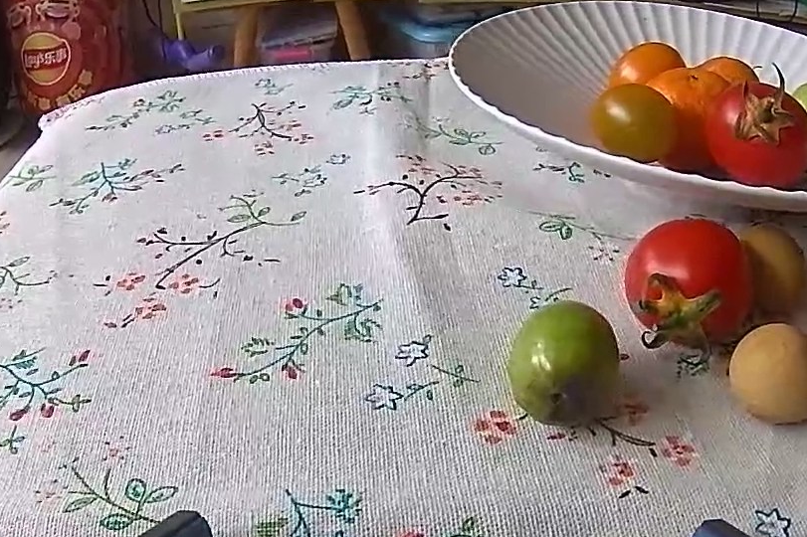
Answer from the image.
After rotating the image 360 degrees, is the red tomato at (x=688, y=278) on the right or left of the green fruit at (x=561, y=362)? Right
For a vector drawn from the red tomato at (x=688, y=278) to the green fruit at (x=561, y=362) in image coordinates, does its horizontal component point left or right? Left
